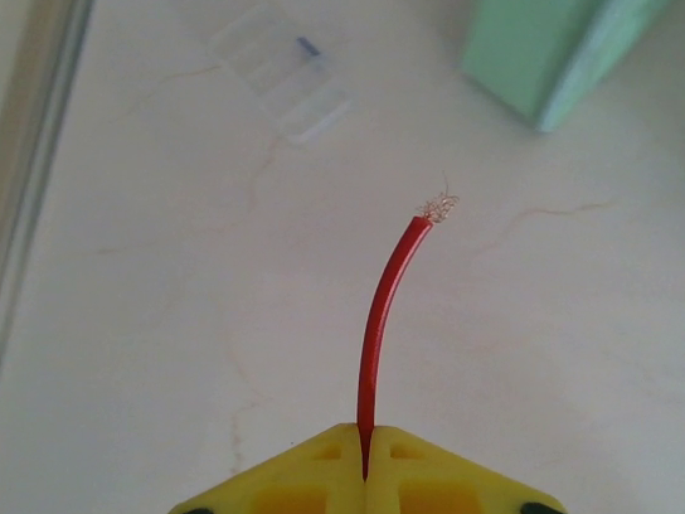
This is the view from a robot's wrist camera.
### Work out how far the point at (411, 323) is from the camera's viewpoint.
14.7 in, roughly.

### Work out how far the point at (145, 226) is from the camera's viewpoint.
16.4 in, roughly.

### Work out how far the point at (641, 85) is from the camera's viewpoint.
16.0 in, roughly.

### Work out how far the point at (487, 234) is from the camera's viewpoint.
15.2 in, roughly.

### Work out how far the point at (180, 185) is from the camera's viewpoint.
16.6 in, roughly.

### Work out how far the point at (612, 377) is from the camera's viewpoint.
13.8 in, roughly.

